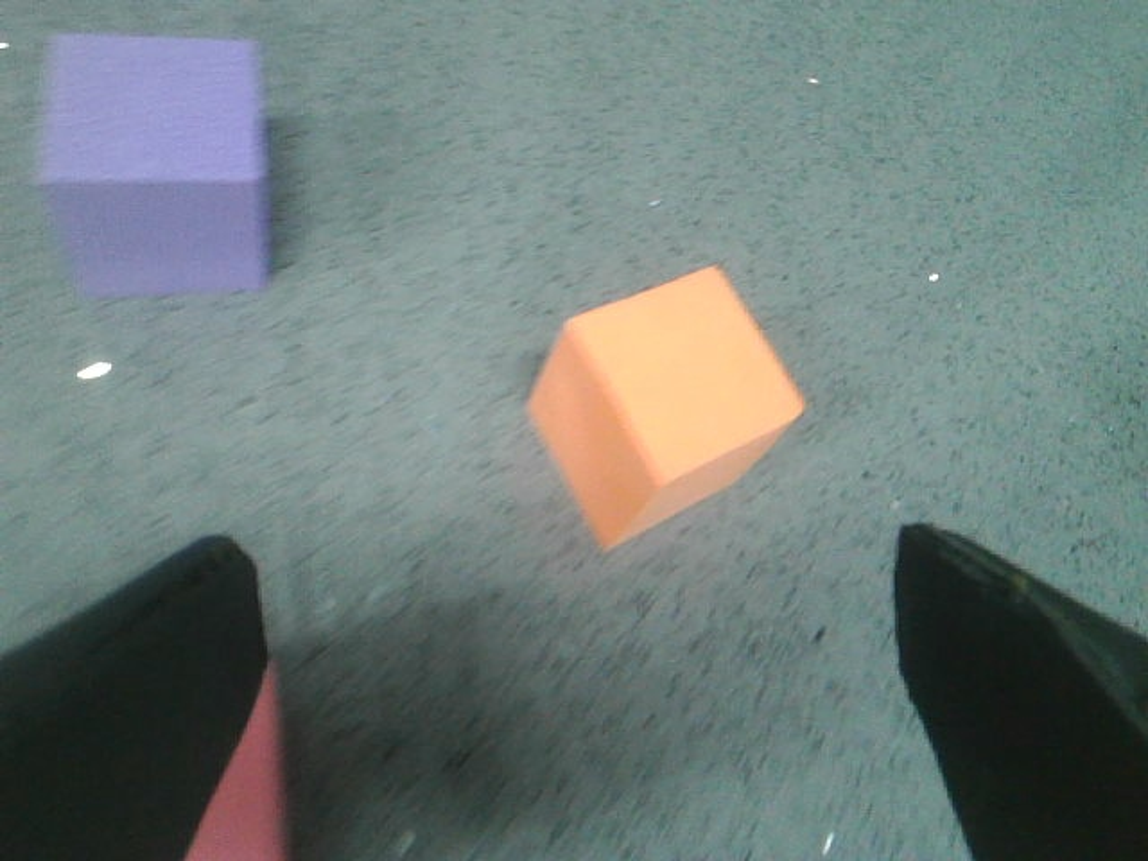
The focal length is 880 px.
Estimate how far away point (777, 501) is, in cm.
32.9
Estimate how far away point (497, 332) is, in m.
0.334
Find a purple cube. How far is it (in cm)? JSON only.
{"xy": [153, 156], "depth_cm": 26.3}
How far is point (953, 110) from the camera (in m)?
0.469
